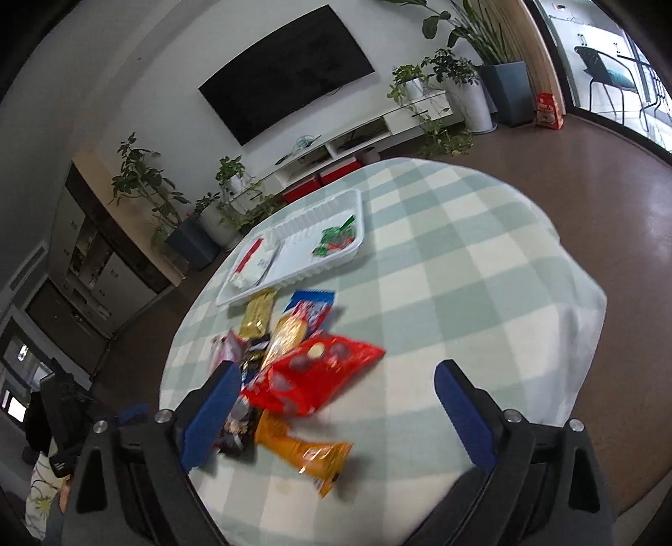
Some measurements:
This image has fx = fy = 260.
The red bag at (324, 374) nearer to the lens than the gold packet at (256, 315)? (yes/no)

yes

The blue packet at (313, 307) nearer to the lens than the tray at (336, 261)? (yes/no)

yes

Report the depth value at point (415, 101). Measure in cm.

145.8 centimetres

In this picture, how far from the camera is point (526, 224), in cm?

22.9 centimetres

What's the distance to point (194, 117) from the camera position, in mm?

1705 millimetres

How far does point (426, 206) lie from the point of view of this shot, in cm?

34.4 centimetres

